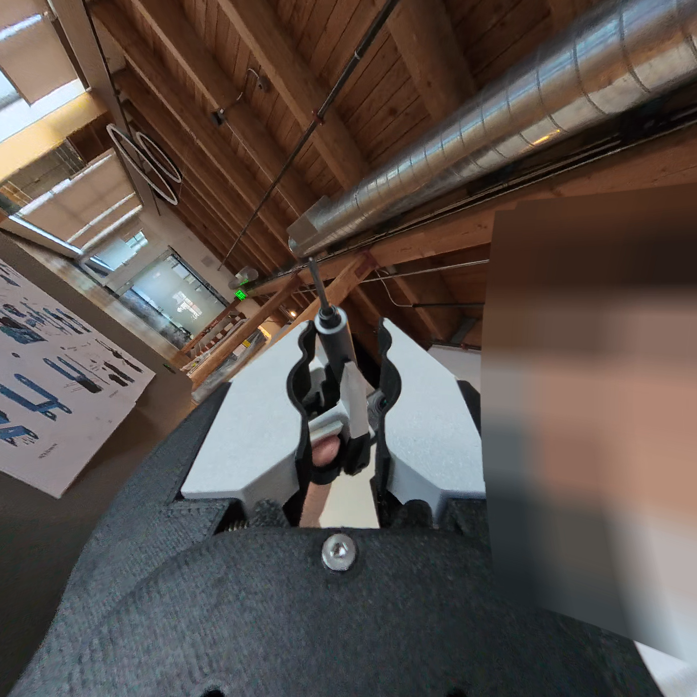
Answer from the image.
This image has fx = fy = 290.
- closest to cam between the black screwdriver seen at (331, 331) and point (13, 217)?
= black screwdriver seen at (331, 331)
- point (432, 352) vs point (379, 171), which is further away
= point (432, 352)
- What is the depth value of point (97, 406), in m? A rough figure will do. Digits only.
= 0.3
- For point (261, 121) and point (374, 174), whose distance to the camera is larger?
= point (261, 121)
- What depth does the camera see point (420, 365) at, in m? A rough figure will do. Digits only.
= 0.1
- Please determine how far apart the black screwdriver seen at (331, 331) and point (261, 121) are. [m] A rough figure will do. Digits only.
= 4.4
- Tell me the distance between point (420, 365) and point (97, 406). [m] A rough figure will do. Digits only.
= 0.3
